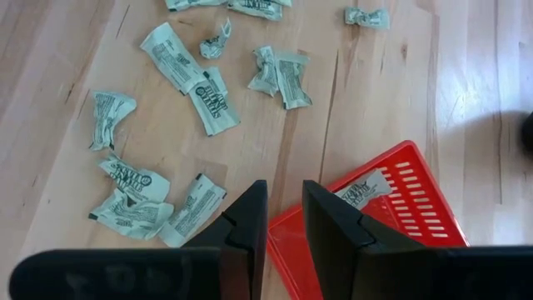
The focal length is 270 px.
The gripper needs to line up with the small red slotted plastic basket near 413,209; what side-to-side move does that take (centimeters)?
12.7 centimeters right or so.
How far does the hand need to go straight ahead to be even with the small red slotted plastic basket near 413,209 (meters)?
It's 0.119 meters.
